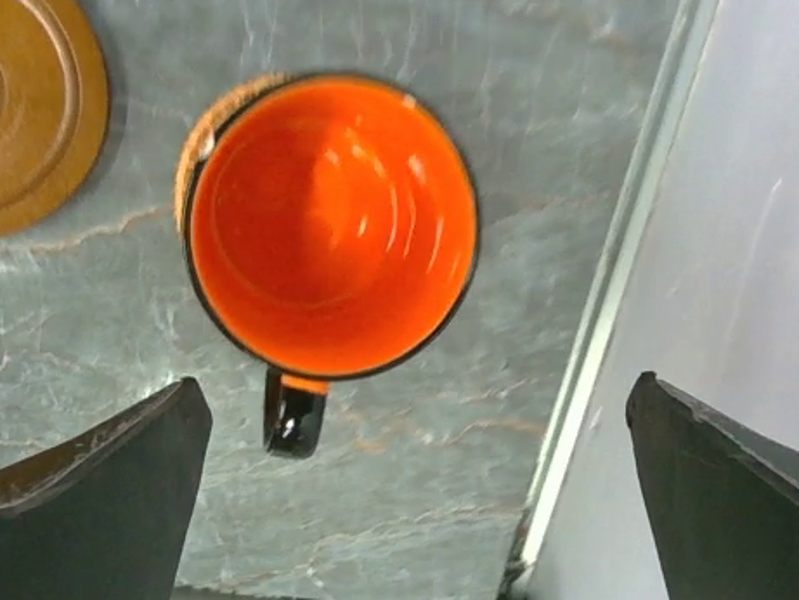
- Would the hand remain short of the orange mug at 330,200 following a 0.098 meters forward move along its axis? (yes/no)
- yes
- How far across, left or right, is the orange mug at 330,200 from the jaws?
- 36 millimeters to the left
